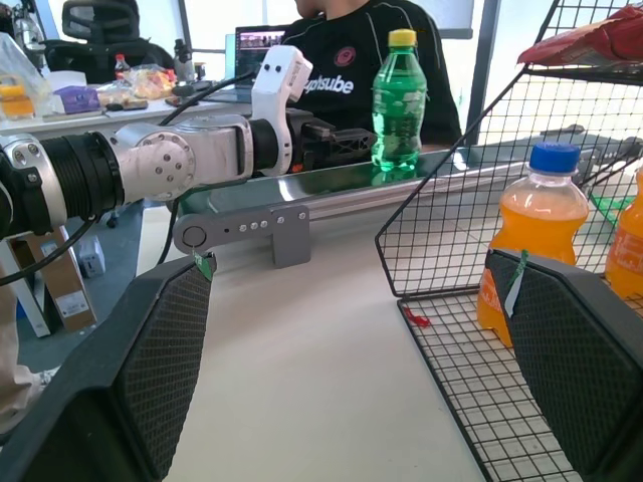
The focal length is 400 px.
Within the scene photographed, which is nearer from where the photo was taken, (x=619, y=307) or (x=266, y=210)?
(x=619, y=307)

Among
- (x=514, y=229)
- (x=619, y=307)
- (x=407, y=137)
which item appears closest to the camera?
(x=619, y=307)

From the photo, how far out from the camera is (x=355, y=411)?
0.27 metres

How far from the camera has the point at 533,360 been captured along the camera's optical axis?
0.08 meters

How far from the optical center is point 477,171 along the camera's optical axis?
503 millimetres

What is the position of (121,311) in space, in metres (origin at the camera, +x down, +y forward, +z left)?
(0.012, 0.067, 0.033)

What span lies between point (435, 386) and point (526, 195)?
153mm

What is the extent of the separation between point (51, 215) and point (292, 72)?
0.748 ft

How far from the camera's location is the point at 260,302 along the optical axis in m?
0.39

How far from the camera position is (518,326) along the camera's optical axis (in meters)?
0.09

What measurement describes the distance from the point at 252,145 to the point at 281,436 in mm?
241

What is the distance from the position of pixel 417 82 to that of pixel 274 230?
9.38 inches

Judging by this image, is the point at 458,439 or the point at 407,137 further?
the point at 407,137

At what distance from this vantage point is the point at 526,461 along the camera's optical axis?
0.786ft

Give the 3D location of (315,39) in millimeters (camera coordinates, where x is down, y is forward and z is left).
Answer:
(-440, 856, 1)

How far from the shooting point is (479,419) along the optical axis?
0.874 ft

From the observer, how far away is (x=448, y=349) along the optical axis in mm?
324

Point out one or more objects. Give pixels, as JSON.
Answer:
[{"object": "conveyor", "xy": [342, 181]}]
